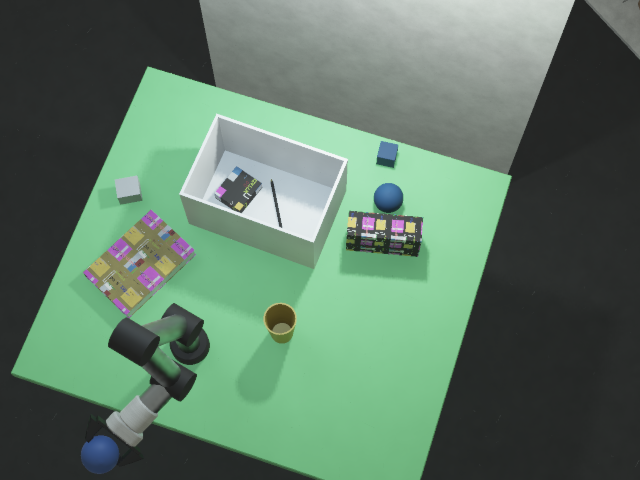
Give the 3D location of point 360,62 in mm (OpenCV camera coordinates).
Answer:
(107, -467, 2862)

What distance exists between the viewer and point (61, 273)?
93.90 inches

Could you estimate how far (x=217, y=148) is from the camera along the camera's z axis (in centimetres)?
241.3

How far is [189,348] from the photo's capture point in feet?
7.386

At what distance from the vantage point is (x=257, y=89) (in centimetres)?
320.7

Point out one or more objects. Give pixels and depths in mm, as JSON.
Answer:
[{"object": "box", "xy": [238, 190], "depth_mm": 2418}, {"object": "cup", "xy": [280, 322], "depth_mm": 2336}]

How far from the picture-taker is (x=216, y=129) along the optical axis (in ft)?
7.707

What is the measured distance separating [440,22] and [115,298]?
99.2cm

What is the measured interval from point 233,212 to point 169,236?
0.676ft

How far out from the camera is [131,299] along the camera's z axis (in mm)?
2332

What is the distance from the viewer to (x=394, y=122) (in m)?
3.111

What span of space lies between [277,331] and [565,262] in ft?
3.877

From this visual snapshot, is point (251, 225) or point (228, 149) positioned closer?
point (251, 225)

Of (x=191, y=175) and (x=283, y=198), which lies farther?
(x=283, y=198)

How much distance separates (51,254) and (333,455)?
1.320m

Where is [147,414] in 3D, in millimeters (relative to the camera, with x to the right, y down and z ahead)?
(-332, 336, 2092)

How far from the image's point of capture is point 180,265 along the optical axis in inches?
93.46

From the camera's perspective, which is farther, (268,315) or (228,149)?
(228,149)
